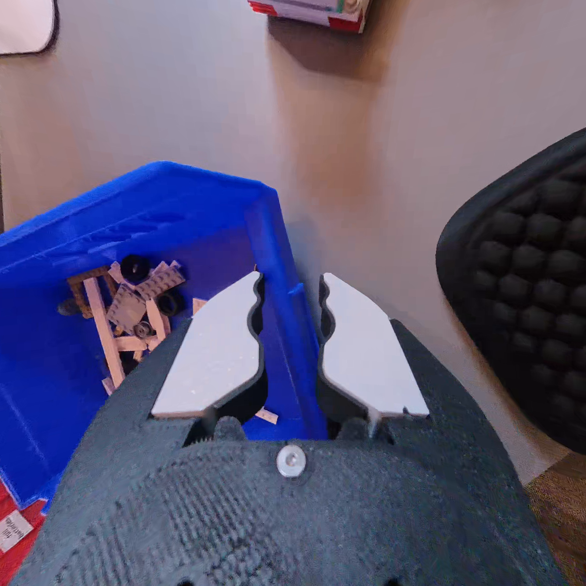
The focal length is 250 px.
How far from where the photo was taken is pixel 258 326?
0.352ft

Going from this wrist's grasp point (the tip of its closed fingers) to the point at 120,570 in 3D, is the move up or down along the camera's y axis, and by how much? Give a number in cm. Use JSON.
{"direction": "down", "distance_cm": 5.1}

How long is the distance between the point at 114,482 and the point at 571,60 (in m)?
0.24

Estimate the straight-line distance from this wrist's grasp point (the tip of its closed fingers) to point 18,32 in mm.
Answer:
312

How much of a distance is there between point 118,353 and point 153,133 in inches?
8.49

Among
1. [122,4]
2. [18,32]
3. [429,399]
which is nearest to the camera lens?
[429,399]

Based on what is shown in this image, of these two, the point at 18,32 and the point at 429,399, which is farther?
the point at 18,32

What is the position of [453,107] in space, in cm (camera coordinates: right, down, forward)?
(9.0, -10.4, 13.8)

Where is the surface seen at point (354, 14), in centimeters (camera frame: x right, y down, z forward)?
(3.0, -13.7, 12.1)

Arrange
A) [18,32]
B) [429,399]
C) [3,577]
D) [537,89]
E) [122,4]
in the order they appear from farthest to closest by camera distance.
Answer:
1. [3,577]
2. [18,32]
3. [122,4]
4. [537,89]
5. [429,399]

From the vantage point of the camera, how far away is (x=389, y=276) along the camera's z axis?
0.17 meters

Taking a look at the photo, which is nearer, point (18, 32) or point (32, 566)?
point (32, 566)

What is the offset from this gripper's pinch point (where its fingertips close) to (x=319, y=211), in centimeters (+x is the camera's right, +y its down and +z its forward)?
(1.9, -4.9, 3.1)

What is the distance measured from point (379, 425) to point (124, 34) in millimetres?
293

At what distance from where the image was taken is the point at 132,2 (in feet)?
0.57

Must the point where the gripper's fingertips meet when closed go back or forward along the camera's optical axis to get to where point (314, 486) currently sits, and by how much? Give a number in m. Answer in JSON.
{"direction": "back", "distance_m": 0.098}

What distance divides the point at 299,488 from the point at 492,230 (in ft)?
0.50

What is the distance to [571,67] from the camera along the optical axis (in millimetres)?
120

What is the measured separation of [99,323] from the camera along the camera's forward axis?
248mm

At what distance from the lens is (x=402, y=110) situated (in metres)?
0.14

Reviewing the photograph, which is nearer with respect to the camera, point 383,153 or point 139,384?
point 139,384

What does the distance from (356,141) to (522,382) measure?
18.1cm

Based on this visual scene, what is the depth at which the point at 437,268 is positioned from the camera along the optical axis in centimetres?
15.7

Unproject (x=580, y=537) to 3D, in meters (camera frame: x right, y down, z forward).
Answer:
(1.088, 0.927, 0.931)

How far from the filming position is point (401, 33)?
135 millimetres

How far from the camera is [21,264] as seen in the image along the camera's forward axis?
174 millimetres

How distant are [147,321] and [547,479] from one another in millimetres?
1419
